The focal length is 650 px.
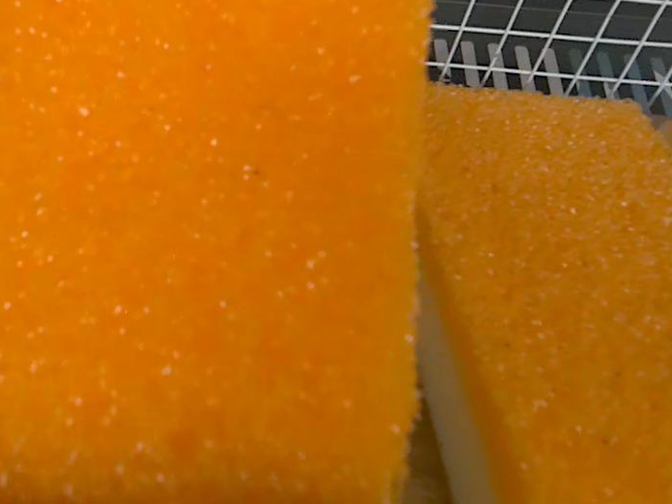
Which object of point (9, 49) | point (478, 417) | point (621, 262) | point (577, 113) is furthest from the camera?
point (577, 113)

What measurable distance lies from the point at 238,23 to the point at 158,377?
4.1 centimetres

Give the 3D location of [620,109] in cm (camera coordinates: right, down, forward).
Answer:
(7.0, -3.6, 19.6)

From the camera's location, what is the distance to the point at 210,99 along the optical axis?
3.06 inches

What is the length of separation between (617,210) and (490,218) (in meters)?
0.030

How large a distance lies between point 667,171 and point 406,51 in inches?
4.62

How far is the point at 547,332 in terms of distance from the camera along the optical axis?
0.461 ft

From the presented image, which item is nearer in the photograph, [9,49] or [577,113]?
[9,49]

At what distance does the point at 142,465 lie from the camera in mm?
77

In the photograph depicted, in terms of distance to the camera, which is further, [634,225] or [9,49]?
[634,225]

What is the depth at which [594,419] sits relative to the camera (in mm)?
131

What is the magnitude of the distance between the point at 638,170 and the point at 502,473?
0.089m

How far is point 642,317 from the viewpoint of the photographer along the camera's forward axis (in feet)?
0.489

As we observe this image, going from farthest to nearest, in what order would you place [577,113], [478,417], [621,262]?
[577,113] → [621,262] → [478,417]

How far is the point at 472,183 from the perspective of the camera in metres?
0.163

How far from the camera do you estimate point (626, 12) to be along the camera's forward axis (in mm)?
368

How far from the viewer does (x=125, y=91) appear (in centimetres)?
7.5

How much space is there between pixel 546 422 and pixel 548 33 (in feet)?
0.897

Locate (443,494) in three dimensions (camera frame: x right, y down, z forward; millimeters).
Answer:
(17, 40, 137)

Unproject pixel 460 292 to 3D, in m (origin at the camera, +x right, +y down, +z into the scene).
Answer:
(0.022, 0.006, 0.141)

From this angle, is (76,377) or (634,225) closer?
(76,377)

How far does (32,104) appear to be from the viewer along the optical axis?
2.81 inches
